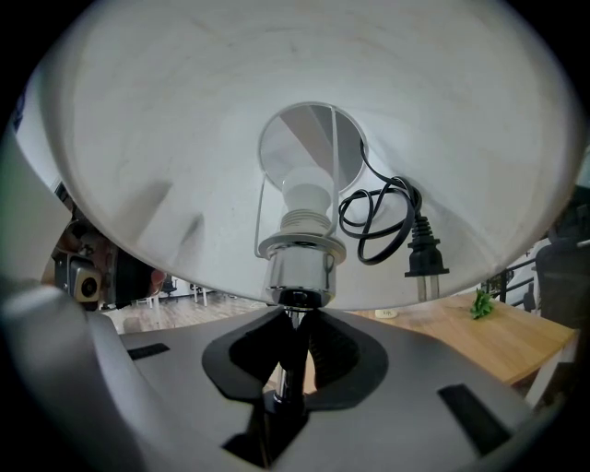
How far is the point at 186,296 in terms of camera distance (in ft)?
14.513

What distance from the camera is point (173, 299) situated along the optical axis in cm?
393.9

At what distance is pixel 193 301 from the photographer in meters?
3.883

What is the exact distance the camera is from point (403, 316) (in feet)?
2.020
